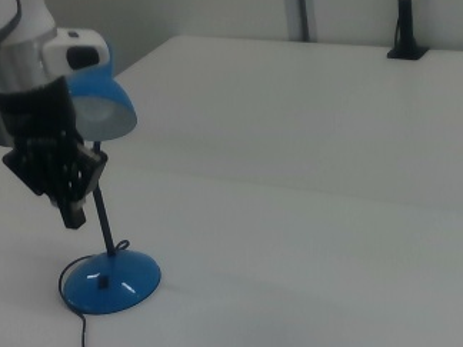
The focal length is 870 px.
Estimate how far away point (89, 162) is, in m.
0.919
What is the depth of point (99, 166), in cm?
93.6
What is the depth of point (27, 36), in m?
0.849
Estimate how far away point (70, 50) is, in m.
0.877
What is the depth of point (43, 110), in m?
0.890
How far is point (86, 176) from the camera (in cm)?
93.0
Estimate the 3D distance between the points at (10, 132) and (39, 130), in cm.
3.5
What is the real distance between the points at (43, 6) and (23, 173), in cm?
19.7
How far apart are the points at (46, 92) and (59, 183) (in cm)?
10.7
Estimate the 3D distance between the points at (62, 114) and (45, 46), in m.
0.077
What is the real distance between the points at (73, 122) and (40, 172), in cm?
7.2
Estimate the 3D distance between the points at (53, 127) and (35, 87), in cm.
4.5
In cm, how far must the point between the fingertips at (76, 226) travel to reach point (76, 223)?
1.3
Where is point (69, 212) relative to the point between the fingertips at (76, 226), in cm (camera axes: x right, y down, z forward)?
-0.2, -1.6, -2.4
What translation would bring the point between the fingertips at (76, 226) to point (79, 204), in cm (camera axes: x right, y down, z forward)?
0.8, -2.4, -1.9
